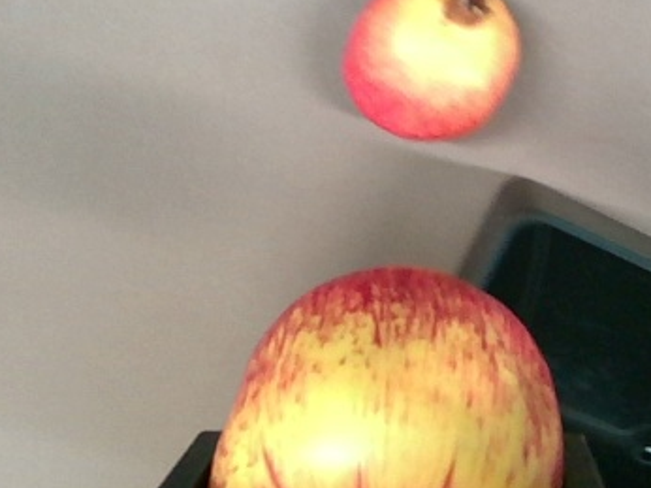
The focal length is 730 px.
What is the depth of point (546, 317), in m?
0.410
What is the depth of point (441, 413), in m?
0.121
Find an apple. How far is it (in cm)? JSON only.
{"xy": [384, 487], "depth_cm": 11.6}
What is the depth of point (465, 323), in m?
0.139
